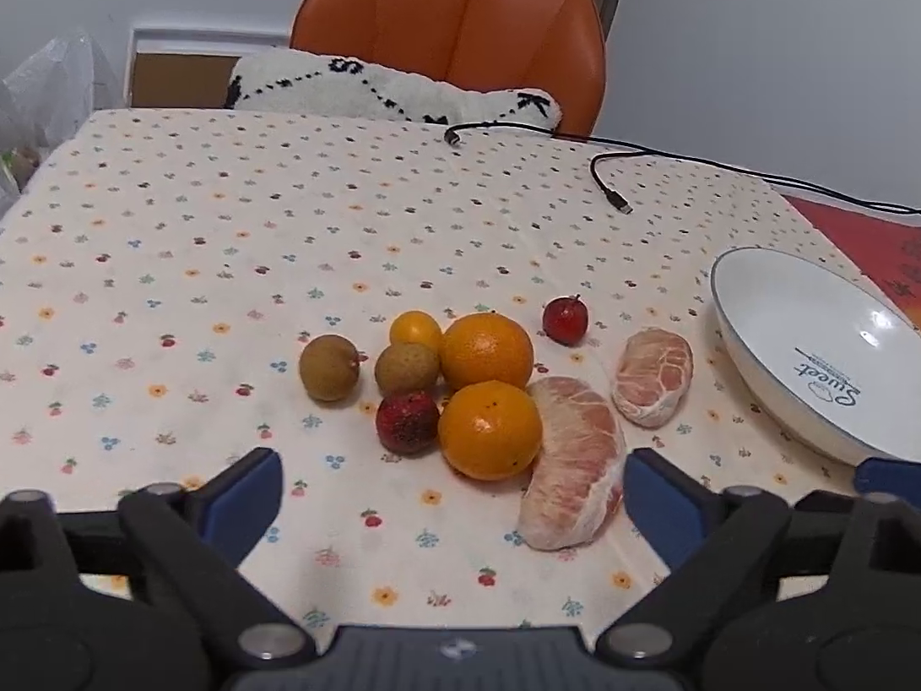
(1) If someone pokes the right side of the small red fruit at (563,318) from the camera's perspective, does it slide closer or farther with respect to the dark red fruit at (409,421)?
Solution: closer
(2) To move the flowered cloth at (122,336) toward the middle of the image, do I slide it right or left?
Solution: right
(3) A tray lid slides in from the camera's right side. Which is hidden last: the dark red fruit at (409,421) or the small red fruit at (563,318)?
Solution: the dark red fruit
